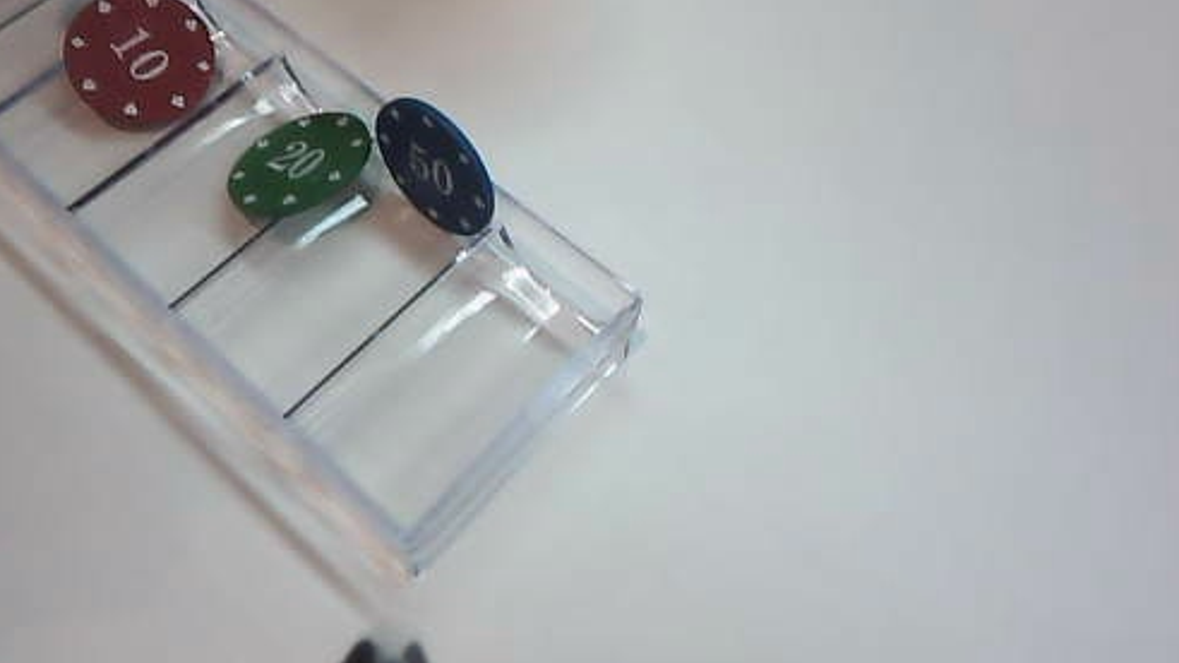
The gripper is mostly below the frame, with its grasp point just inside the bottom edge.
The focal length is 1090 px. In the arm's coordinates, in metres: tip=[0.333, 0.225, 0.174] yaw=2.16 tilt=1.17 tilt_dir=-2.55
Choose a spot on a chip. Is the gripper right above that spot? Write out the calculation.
Chip: at (435, 164)
Where the gripper would land: below the image
Gap right in the image ≈ -0.008 m
Gap up in the image ≈ 0.135 m
Image right, in the arm's axes = (cos(yaw), sin(yaw)) = (cos(2.16), sin(2.16)) = (-0.556, 0.831)
Image up, in the arm's axes = (-sin(yaw), cos(yaw)) = (-0.831, -0.556)
Move = gap right · image right + gap up · image up = -0.008 · (-0.556, 0.831) + 0.135 · (-0.831, -0.556) = (-0.108, -0.082) m
Target = tip + move = (0.333, 0.225) + (-0.108, -0.082) = (0.225, 0.143) m
Length of the move = √((-0.108)² + (-0.082)²) = 0.136 m
Lined up (within 0.02 m)? 0.136 ≥ 0.02, so no
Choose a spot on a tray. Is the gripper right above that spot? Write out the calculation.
Tray: at (370, 361)
Where the gripper would land: below the image
Gap right in the image ≈ -0.023 m
Gap up in the image ≈ 0.097 m
Image right, in the arm's axes = (cos(yaw), sin(yaw)) = (cos(2.16), sin(2.16)) = (-0.556, 0.831)
Image up, in the arm's axes = (-sin(yaw), cos(yaw)) = (-0.831, -0.556)
Move = gap right · image right + gap up · image up = -0.023 · (-0.556, 0.831) + 0.097 · (-0.831, -0.556) = (-0.068, -0.073) m
Target = tip + move = (0.333, 0.225) + (-0.068, -0.073) = (0.265, 0.152) m
Length of the move = √((-0.068)² + (-0.073)²) = 0.100 m
Lined up (within 0.02 m)? 0.100 ≥ 0.02, so no
